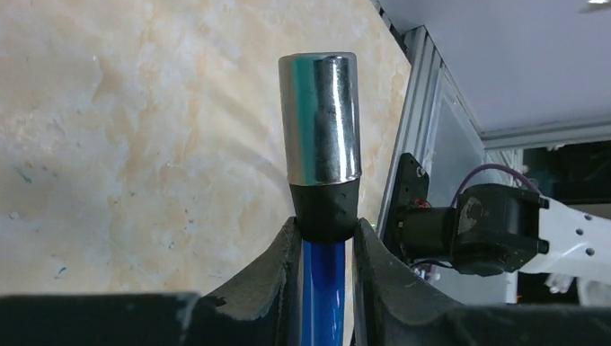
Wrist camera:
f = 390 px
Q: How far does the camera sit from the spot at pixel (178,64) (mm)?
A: Approximately 265 mm.
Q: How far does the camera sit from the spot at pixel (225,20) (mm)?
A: Approximately 298 mm.
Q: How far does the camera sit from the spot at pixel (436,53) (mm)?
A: Approximately 605 mm.
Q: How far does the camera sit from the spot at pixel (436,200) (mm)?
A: Approximately 556 mm.
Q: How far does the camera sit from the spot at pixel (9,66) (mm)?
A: Approximately 196 mm.
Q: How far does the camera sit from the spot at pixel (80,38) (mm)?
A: Approximately 221 mm.
